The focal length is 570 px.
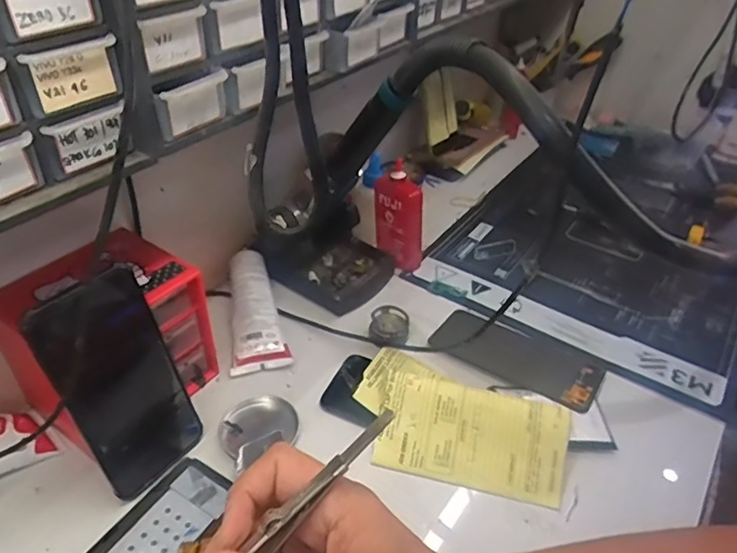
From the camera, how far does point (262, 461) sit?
0.902ft

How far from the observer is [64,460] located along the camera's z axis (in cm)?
44.0

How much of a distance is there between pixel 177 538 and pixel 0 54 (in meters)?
0.32

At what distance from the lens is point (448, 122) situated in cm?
84.8

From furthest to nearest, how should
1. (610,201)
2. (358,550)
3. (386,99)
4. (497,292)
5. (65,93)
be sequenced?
1. (497,292)
2. (386,99)
3. (610,201)
4. (65,93)
5. (358,550)

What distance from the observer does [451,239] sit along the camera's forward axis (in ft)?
2.32

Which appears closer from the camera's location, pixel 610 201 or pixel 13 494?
pixel 610 201

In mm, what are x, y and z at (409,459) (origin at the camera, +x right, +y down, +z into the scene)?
(32, 144, 446)

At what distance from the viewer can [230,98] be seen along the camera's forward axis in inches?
14.68

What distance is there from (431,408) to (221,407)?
178 mm

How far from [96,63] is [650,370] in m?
0.51

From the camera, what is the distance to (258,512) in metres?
0.27

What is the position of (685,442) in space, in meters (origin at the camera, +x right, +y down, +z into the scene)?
(0.264, 0.139, 0.473)

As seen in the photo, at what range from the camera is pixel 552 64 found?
3.395 feet

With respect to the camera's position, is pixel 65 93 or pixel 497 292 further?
pixel 497 292

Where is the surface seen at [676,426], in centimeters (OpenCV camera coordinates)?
(26.4, 12.9, 48.6)

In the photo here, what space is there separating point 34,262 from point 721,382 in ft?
1.94

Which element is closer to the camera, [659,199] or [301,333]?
[301,333]

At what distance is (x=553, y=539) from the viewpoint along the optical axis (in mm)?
408

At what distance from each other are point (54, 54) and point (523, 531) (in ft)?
1.38

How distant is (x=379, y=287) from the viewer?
0.61 m

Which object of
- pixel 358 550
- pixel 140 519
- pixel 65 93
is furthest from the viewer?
pixel 140 519

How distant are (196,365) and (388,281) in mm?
229
